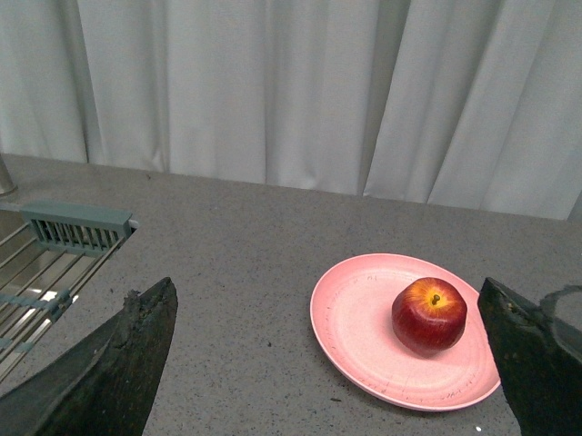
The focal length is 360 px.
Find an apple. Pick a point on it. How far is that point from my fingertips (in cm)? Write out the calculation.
Where the fingertips would meet: at (327, 289), depth ≈ 10.2 cm
Apple: at (429, 311), depth ≈ 37.8 cm
Forward = object depth − fingertip depth = 37.8 − 10.2 = 27.6 cm
Right of the fingertips ≈ 13.6 cm
Down from the fingertips ≈ 7.3 cm
Total distance = √(forward² + right² + down²) = √(27.6² + 13.6² + 7.3²) = 31.6 cm
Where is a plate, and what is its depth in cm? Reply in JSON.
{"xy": [355, 294], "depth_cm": 48.5}
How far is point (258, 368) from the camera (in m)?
0.393
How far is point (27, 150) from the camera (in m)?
0.800
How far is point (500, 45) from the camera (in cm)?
54.0
